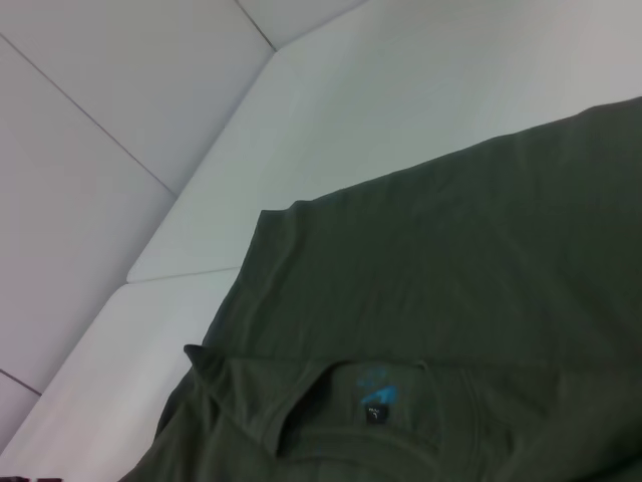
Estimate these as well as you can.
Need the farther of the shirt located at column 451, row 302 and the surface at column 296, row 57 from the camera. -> The surface at column 296, row 57 is the more distant one.
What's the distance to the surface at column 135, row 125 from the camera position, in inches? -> It's 39.8 inches away.
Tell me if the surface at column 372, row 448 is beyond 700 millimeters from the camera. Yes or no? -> No
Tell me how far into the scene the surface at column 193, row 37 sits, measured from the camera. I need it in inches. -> Maybe 43.0 inches.
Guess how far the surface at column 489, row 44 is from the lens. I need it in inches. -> 27.3 inches from the camera.
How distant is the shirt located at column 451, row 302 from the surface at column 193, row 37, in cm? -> 82.3 centimeters
